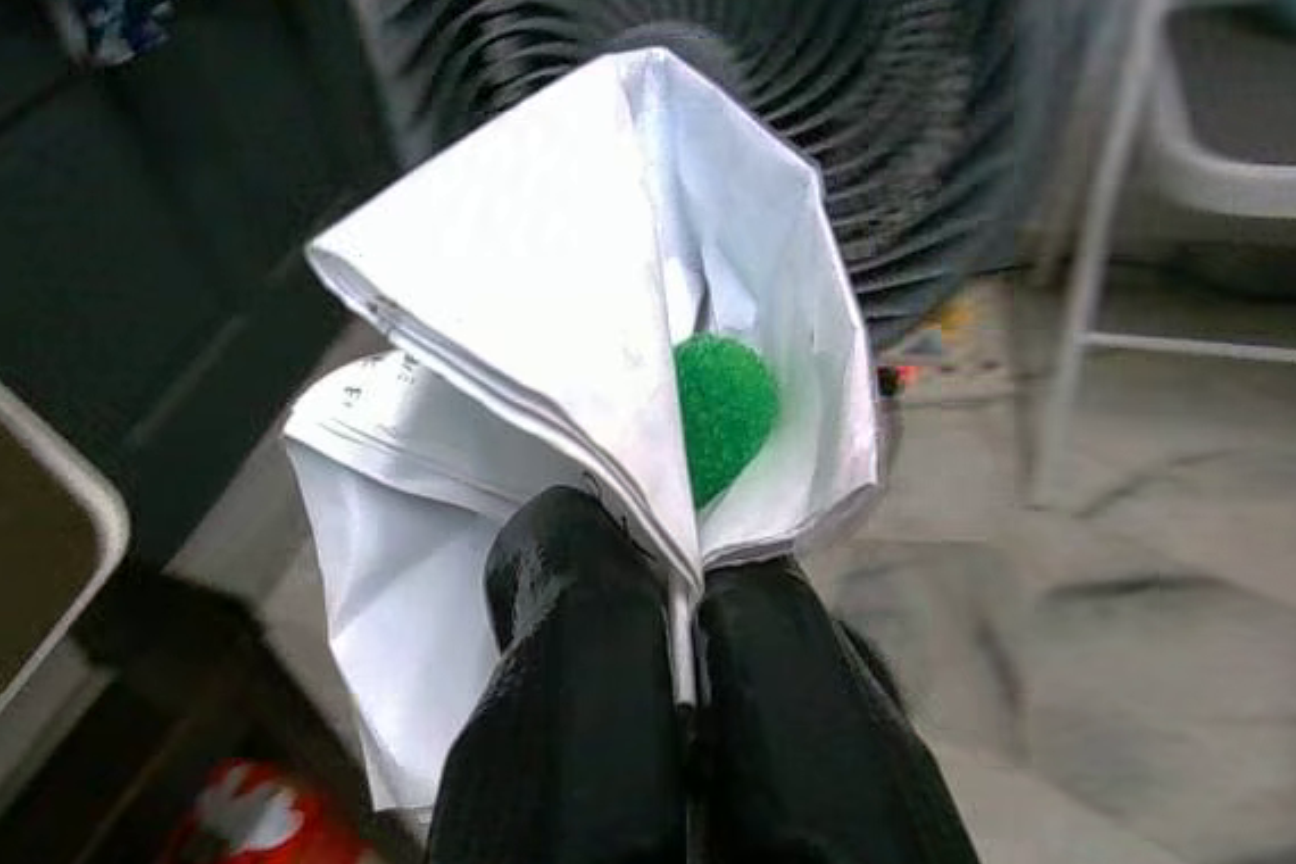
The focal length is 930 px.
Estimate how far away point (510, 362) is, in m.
0.083
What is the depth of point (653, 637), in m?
0.066
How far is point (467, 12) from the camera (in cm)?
34.8
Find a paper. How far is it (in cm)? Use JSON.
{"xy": [535, 271], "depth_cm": 8.8}
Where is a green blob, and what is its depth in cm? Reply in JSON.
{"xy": [726, 385], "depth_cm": 10.0}
